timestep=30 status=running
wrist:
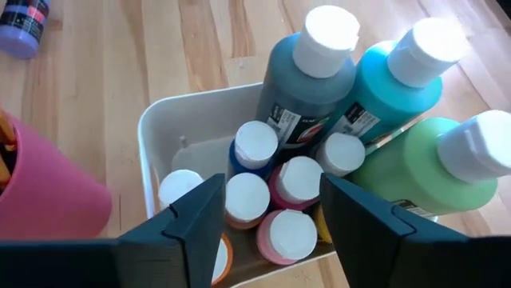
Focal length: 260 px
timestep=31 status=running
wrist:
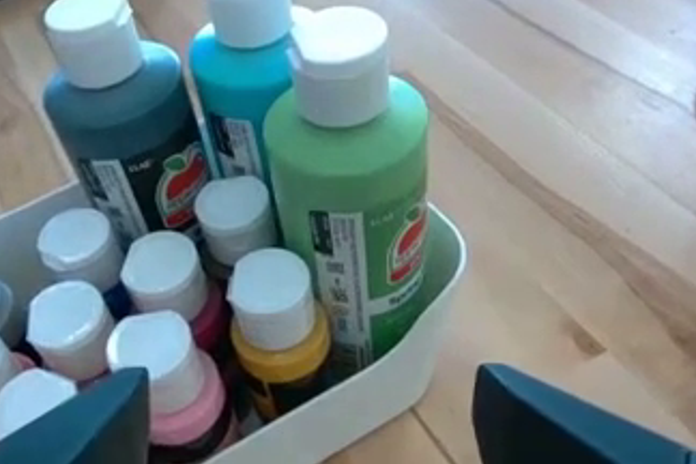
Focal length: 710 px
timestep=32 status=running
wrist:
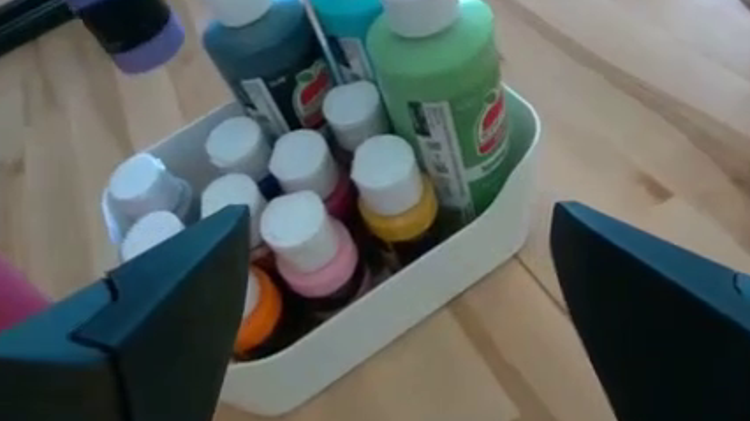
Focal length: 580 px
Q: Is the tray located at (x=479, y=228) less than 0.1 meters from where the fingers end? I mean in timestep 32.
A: no
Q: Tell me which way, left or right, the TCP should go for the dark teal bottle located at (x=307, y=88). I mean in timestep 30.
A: right
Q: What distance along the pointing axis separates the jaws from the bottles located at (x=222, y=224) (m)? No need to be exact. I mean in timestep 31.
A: 0.14 meters
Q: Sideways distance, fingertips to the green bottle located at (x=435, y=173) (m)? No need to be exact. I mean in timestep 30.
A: right: 0.08 meters
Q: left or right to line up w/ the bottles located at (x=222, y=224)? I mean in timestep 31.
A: left
